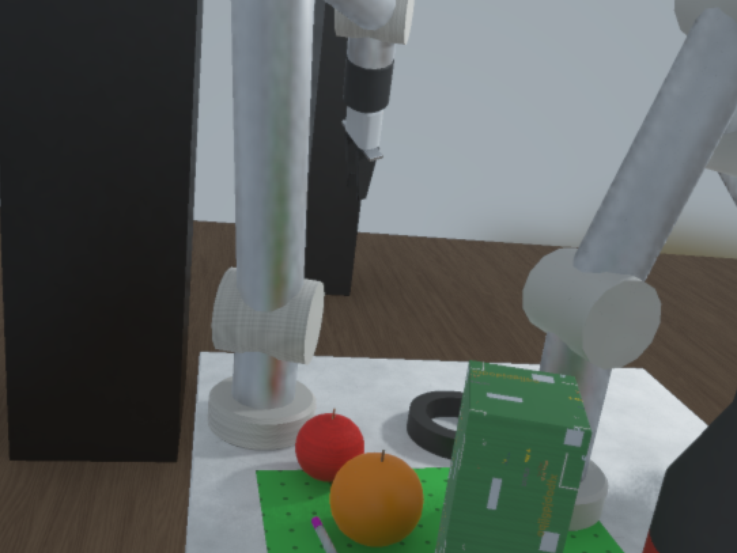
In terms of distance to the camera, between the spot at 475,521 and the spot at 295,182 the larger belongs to the spot at 295,182.
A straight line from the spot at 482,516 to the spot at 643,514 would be 0.344 metres long.
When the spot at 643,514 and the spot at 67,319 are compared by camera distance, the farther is the spot at 67,319.
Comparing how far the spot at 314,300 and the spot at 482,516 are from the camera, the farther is the spot at 314,300.
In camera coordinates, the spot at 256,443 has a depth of 0.744 metres.
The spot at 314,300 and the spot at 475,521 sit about 0.329 metres from each other.
